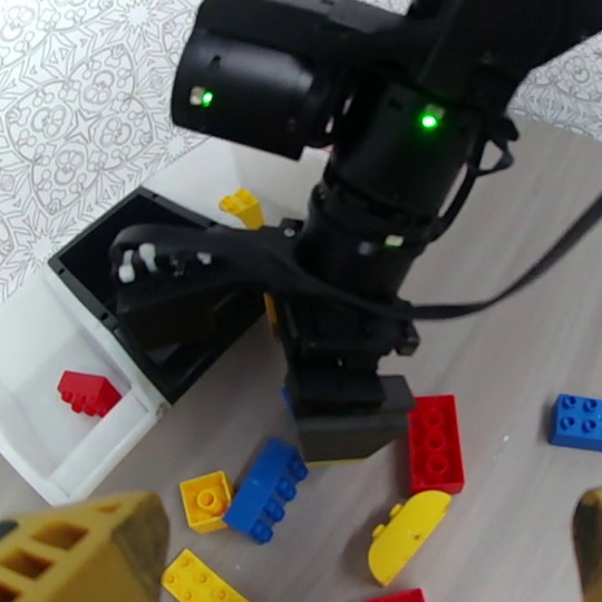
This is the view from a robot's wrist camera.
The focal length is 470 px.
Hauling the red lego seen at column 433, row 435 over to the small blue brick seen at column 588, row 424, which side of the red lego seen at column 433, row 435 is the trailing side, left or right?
left
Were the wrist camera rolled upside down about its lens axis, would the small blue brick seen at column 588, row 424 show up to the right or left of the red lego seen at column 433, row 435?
left
